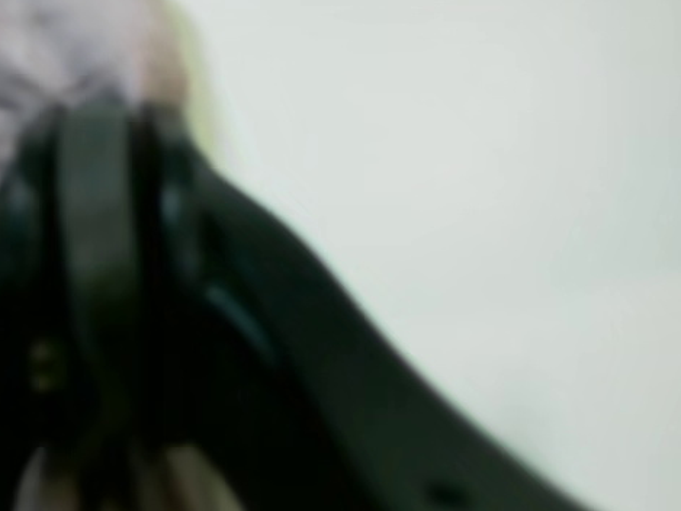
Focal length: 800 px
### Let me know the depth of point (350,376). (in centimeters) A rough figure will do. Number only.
7

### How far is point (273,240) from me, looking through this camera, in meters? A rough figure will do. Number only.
0.09

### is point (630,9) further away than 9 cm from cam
yes

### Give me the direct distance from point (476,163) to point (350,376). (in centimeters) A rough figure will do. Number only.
5

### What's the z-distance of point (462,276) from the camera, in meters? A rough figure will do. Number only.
0.11

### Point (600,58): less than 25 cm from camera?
yes

